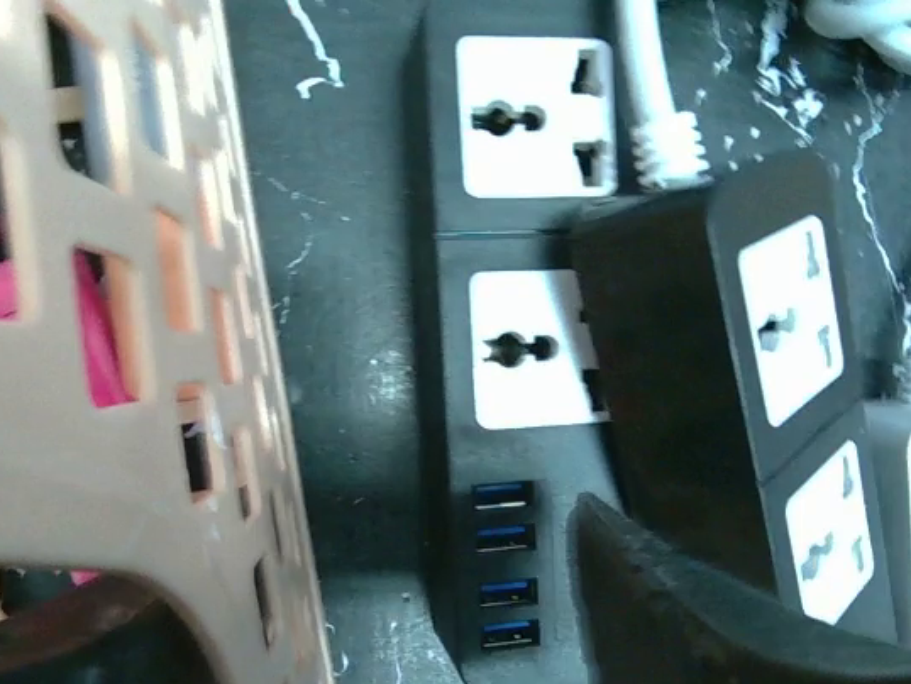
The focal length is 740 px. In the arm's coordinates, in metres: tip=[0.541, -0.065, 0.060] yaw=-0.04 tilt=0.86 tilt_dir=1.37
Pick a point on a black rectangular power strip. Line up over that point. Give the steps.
Black rectangular power strip: at (444, 510)
Spot straight below the gripper: (400, 478)
Offset right in the image ≈ 0.006 m
Offset up in the image ≈ -0.004 m
Image right, in the arm's axes = (cos(yaw), sin(yaw)) = (cos(-0.04), sin(-0.04)) = (0.999, -0.040)
Image up, in the arm's axes = (-sin(yaw), cos(yaw)) = (0.040, 0.999)
Move = offset right × image right + offset up × image up = 0.006 × (0.999, -0.040) + (-0.004) × (0.040, 0.999) = (0.006, -0.004) m
Target = tip + move = (0.541, -0.065) + (0.006, -0.004) = (0.547, -0.069) m
Distance to move = √(0.006² + (-0.004)²) = 0.007 m
Lined up to begin with (within 0.02 m)? 0.007 < 0.02, so yes
